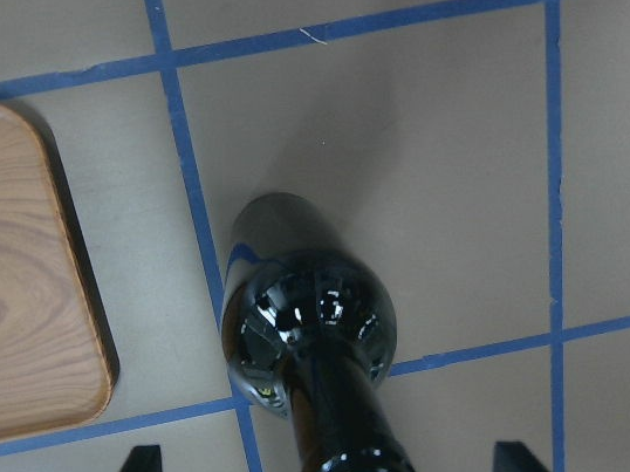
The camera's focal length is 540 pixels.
Would a gripper entering from the right border of the photo reach the tray near <9, 350> sooner than one entering from the left border?
No
To push the tray near <9, 350> off the nearer of the photo's left and right edges, which side of it do I poke, right or left?
Right
